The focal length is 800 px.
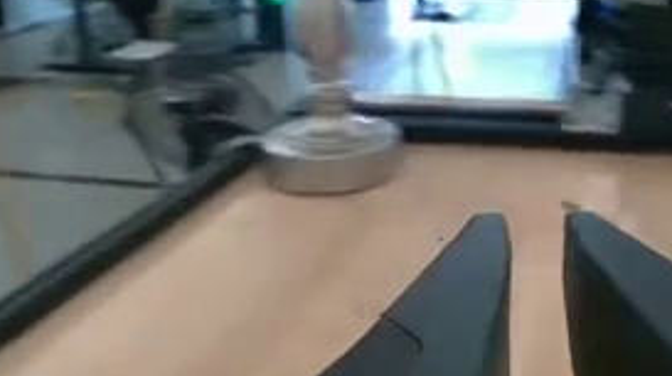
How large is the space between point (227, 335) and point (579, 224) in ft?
1.378

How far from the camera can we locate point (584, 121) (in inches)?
29.45

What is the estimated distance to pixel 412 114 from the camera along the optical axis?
84.4 centimetres

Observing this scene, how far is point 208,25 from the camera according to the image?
13.223 ft

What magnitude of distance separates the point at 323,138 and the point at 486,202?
160mm

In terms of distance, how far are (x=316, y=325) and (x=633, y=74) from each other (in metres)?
0.432

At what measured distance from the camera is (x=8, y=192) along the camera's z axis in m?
3.113

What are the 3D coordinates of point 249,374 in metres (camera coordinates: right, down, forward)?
(-0.045, 0.101, 0.463)

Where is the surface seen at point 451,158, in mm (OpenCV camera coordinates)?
(112, -29, 755)

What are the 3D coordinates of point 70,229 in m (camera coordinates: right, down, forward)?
(-0.838, 0.124, 2.731)

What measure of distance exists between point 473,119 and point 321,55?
19.0cm

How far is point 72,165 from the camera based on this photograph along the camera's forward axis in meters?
3.287

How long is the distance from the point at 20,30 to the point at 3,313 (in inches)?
216.00

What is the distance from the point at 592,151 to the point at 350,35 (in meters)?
0.253

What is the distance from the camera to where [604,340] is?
0.084 meters

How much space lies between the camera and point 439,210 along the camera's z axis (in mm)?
647

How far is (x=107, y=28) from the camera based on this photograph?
15.140 ft

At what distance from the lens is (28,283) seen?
55.1 centimetres
